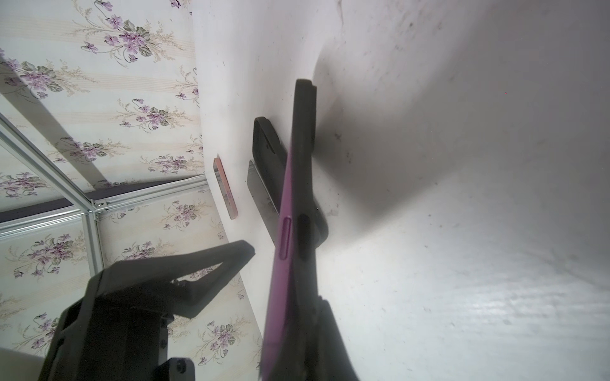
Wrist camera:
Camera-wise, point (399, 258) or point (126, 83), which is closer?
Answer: point (399, 258)
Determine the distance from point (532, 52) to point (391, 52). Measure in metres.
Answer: 0.054
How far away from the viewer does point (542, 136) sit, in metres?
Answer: 0.073
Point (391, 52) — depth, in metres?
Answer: 0.108
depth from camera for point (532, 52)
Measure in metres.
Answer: 0.070
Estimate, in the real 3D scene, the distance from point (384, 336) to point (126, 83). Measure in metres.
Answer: 0.705
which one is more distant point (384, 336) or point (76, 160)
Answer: point (76, 160)
